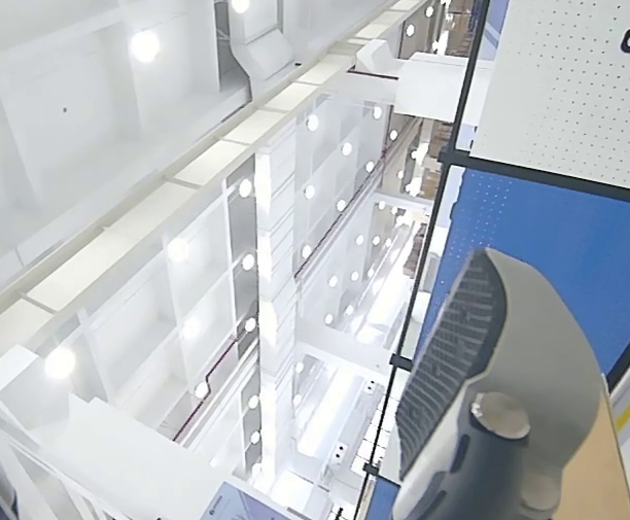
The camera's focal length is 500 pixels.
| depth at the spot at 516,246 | 252.1 centimeters |
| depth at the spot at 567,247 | 242.4 centimeters |
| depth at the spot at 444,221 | 261.5 centimeters |
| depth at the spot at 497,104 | 220.4 centimeters |
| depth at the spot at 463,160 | 238.9 centimeters |
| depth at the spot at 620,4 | 182.5 centimeters |
